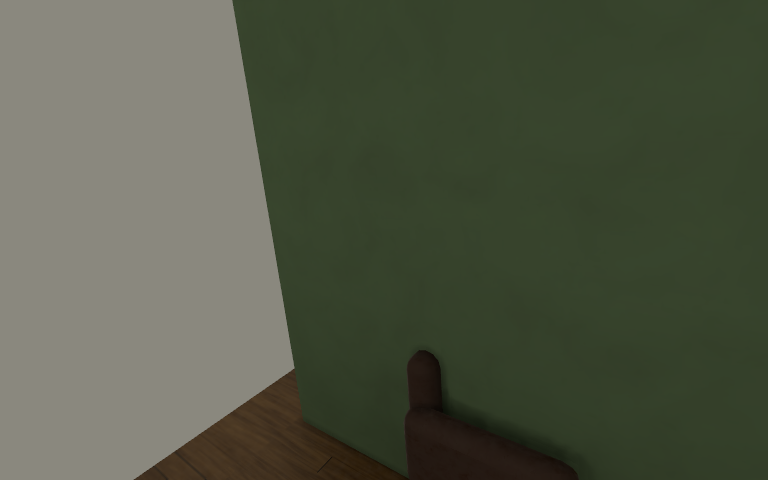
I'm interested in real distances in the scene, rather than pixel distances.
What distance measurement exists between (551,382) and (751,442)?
565 mm

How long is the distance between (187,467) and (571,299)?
2.46m

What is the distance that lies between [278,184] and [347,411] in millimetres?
1436

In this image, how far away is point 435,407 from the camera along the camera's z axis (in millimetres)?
1757

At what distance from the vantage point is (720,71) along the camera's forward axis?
37.35 inches

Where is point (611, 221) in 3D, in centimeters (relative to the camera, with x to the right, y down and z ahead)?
(72.7, -5.9, 118.0)

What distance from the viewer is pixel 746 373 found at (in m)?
1.08

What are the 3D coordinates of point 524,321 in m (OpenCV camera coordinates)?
(0.549, 0.319, 1.443)

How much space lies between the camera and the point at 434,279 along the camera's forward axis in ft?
5.38

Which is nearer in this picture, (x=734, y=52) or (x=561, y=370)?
(x=734, y=52)

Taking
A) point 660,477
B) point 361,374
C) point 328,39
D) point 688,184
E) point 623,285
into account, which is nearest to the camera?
point 688,184

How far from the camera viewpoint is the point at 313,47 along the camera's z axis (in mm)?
1691

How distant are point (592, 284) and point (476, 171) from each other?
1.854 ft

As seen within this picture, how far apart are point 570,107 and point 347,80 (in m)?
0.93

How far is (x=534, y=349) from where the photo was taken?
1.45 meters

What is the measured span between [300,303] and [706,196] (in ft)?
6.39

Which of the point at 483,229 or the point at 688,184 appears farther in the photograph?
the point at 483,229

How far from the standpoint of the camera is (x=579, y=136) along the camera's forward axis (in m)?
1.17

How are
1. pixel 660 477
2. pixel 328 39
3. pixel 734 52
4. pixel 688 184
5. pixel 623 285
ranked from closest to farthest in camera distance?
pixel 734 52
pixel 688 184
pixel 623 285
pixel 660 477
pixel 328 39

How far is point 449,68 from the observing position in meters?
1.35

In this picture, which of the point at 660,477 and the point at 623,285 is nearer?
the point at 623,285

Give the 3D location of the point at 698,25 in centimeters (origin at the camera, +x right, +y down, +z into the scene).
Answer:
(81.0, -55.2, 95.0)

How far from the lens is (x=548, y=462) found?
1.40 m
